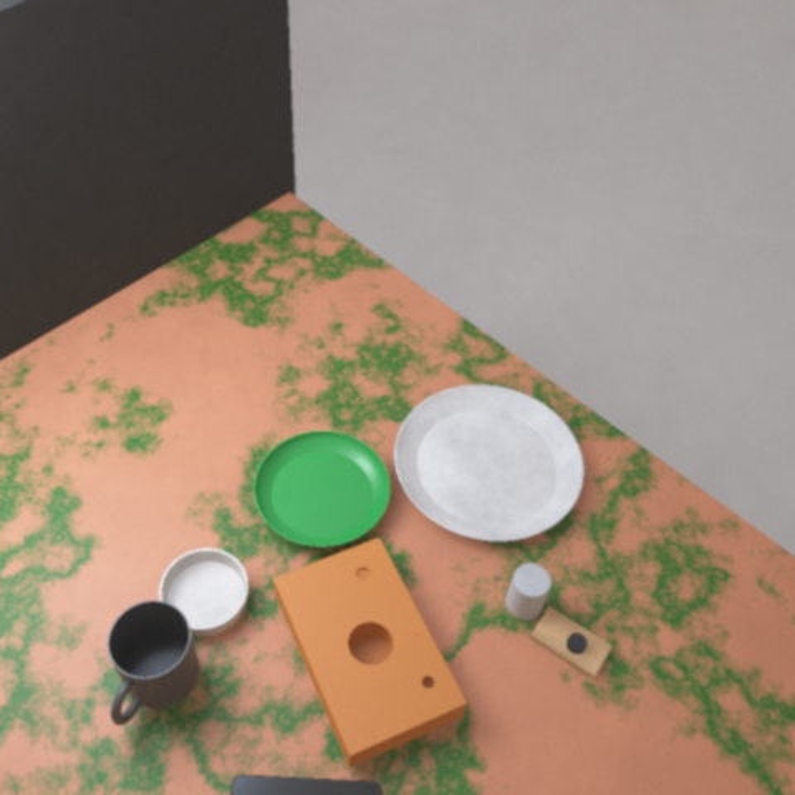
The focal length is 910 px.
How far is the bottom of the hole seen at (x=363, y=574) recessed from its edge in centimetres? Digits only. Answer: 0.5
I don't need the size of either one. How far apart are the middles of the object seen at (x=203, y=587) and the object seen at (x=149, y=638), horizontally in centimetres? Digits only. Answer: 9.1
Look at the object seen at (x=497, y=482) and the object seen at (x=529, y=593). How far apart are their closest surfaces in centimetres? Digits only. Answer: 4.8
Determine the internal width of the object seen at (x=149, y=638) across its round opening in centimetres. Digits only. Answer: 7.6
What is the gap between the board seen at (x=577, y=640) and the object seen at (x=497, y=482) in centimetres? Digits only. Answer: 8.0
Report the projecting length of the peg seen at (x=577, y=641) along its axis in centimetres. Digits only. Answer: 0.9
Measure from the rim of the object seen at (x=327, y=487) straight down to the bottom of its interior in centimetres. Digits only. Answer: 1.6
